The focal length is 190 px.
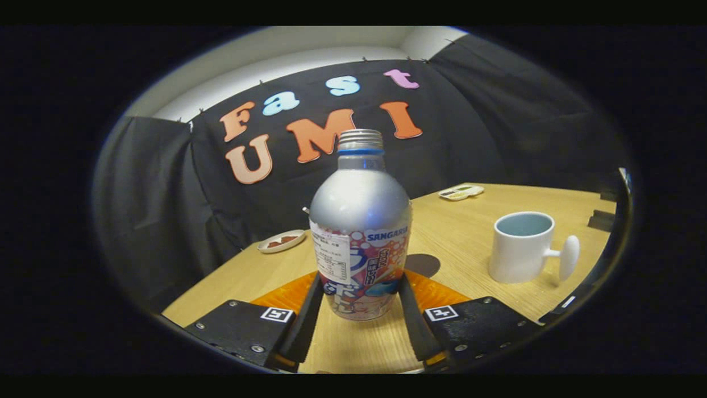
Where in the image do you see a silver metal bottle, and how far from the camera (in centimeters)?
(360,223), 9.1 centimeters

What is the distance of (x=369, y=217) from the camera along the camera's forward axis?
3.59 inches

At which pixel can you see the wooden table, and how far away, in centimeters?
(475, 223), 32.1 centimeters

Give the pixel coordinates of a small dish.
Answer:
[281,241]

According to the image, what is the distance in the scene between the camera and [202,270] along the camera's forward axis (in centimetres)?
71.1

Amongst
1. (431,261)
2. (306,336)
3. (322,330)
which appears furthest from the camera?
(431,261)

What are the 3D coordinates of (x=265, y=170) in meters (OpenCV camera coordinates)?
(-0.440, -0.170, 0.855)

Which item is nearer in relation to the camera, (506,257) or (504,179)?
(506,257)

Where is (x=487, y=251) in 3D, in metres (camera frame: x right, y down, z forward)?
(0.201, 0.086, 0.215)

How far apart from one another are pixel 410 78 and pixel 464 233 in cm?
91.7

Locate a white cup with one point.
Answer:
[520, 248]

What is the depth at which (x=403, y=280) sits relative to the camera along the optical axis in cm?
12.0

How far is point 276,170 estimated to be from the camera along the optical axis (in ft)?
2.805

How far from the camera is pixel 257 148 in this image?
833 millimetres

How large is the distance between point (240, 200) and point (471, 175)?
48.27 inches

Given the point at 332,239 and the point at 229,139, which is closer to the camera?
the point at 332,239

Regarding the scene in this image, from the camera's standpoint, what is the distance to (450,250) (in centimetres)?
26.5

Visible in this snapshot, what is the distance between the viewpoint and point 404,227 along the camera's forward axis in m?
0.100

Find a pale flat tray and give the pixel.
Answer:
[461,192]

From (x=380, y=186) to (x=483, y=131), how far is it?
1.035 m

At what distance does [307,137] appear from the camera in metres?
0.823

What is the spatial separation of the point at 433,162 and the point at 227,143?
3.597 feet
